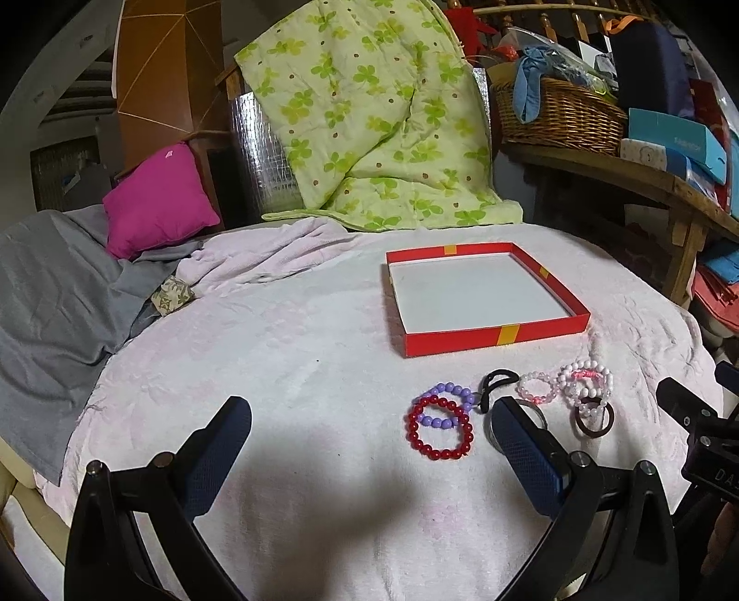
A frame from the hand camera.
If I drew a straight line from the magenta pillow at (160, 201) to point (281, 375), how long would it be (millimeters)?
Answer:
719 mm
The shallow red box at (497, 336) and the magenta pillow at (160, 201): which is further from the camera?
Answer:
The magenta pillow
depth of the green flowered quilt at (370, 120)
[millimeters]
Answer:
796 mm
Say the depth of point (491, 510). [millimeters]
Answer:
171 mm
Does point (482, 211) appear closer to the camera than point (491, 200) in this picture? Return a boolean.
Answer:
True
